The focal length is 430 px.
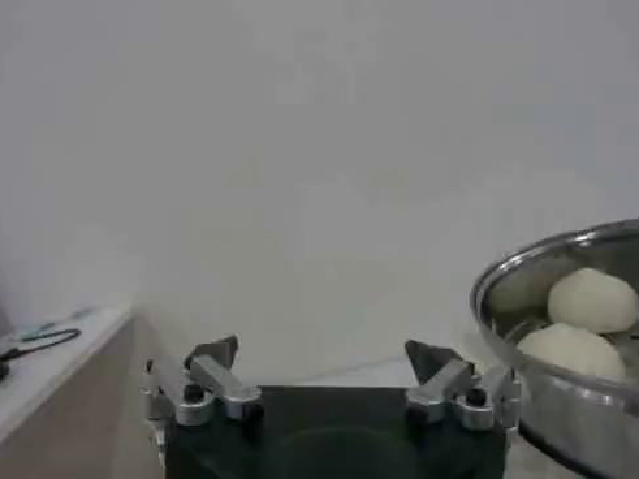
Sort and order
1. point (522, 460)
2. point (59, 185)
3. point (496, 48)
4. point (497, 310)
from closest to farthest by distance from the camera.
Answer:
point (522, 460) → point (497, 310) → point (496, 48) → point (59, 185)

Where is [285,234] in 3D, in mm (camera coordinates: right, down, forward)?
(-56, -7, 695)

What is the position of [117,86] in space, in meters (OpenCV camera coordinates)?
(-0.321, -0.243, 0.666)

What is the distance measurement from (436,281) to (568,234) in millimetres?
260

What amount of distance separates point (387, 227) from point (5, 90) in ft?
2.183

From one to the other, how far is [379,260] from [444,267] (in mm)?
102

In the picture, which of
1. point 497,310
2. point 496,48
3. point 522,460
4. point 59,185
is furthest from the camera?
point 59,185

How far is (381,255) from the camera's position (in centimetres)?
69.0

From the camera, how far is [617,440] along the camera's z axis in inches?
9.47

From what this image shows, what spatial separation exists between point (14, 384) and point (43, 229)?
1.007 ft

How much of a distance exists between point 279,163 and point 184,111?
17.1 centimetres

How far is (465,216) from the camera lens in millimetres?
667

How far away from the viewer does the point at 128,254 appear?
72.8cm

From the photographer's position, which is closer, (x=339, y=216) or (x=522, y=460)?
(x=522, y=460)

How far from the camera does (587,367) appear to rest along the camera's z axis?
310mm

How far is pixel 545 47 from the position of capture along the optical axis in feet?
1.994

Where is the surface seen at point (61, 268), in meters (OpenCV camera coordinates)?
(-0.462, 0.052, 0.746)

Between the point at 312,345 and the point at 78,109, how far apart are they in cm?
55.0

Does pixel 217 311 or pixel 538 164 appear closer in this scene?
pixel 538 164

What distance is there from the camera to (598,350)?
32.3 cm

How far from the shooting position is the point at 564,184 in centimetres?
64.7

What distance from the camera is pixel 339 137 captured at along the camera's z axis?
0.654 meters

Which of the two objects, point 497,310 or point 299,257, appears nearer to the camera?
point 497,310
